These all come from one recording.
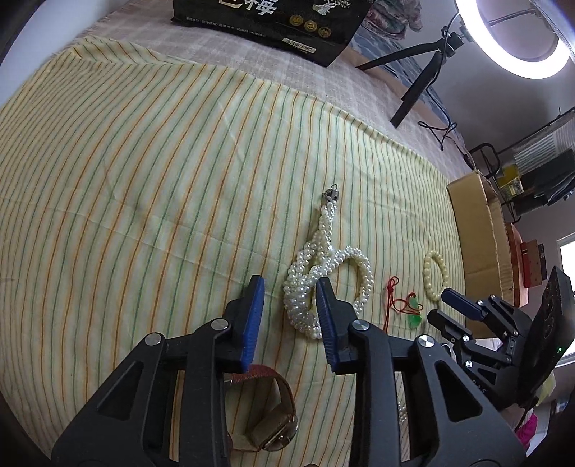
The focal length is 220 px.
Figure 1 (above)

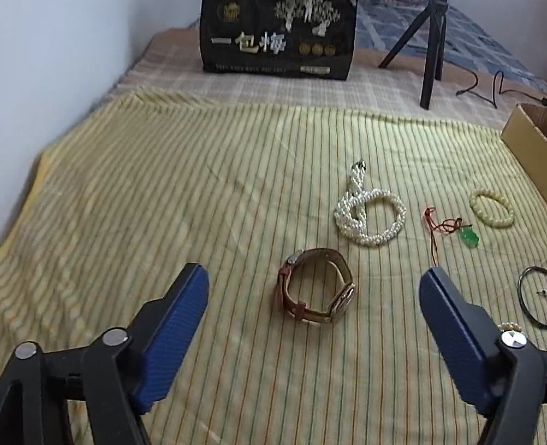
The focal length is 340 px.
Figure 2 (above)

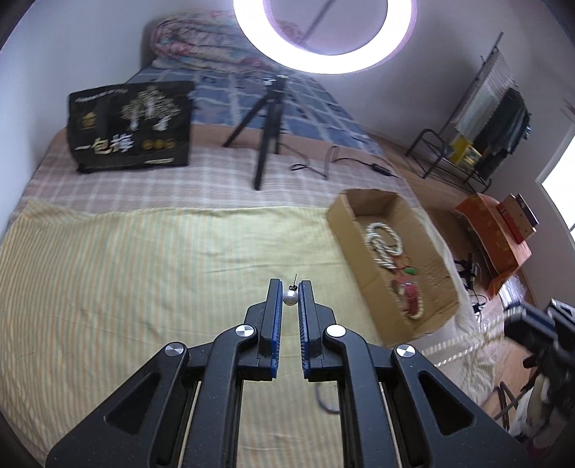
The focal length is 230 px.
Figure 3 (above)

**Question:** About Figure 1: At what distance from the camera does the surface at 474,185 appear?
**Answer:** 24.0 centimeters

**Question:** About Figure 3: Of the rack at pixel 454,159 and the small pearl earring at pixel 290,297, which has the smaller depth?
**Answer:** the small pearl earring

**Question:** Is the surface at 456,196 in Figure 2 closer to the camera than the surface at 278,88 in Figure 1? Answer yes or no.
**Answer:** no

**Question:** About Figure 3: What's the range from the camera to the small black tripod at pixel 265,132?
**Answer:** 35.8 centimeters

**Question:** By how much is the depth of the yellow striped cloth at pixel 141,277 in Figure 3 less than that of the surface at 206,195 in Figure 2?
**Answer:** 8.1 centimeters

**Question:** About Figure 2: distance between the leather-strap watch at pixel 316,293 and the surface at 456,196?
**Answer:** 19.7 centimeters

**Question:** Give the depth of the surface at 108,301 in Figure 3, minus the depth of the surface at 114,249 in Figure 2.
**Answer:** -7.1 centimeters

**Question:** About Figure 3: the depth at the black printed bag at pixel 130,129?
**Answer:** 27.2 centimeters

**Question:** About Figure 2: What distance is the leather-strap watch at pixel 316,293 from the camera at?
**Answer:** 25.6 centimeters

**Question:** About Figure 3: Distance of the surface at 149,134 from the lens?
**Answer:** 29.5 centimeters

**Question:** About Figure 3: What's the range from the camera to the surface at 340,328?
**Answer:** 8.1 centimeters

